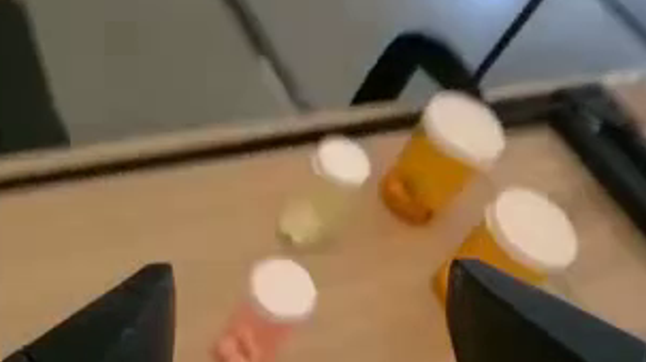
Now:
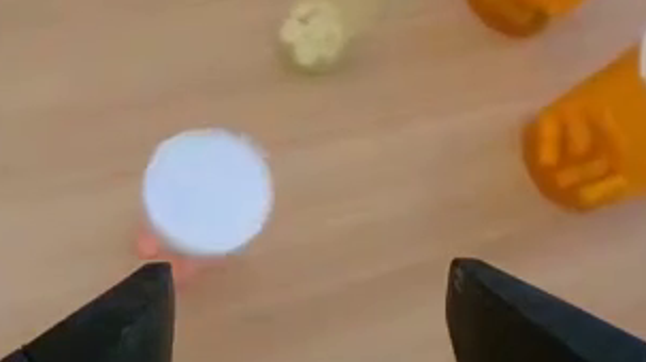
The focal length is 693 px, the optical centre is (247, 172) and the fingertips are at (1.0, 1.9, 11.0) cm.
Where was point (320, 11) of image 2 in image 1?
[306, 211]
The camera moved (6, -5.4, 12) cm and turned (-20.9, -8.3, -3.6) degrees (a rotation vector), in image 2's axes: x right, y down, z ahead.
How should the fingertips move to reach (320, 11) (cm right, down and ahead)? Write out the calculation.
Same point in image 1: (306, 211)
Lens distortion: small
Without the rotation = (306, 211) rotated by (20.9, 8.3, 3.6) degrees = (421, -44)
Disparity in x = 421 − 320 = 101 px
Pixels from centre = 421 − 247 = 174 px
Depth = (focal length × move right − pixels from centre × move ahead) ÷ disparity = (693 × 6 − 174 × 12) ÷ 101 = (4158 − 2088) ÷ 101 = 2070 ÷ 101 = 20.5 cm
Right of the camera = (x − centre x) × depth ÷ focal length = (320 − 247) × 20.5 ÷ 693 = 2.2 cm
Down from the camera = (y − centre y) × depth ÷ focal length = (11 − 172) × 20.5 ÷ 693 = -4.8 cm
From the fingertips = (right, down, depth) − fingertips = (2.2, -4.8, 20.5) − (1.0, 1.9, 11.0) = (1.2, -6.7, 9.5) cm
Between the fingers? no
